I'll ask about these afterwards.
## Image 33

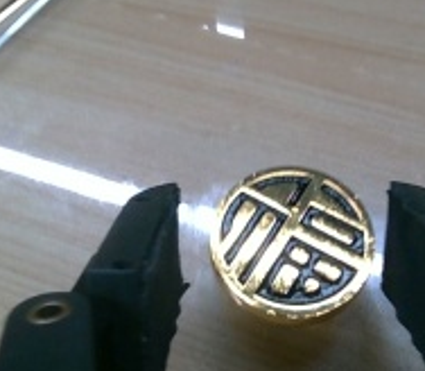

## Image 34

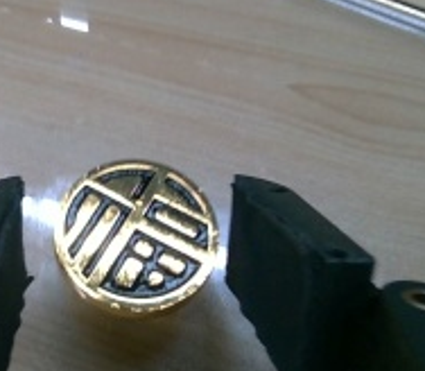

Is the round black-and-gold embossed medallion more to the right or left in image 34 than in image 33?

left

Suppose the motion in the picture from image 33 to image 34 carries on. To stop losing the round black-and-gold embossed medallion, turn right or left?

left

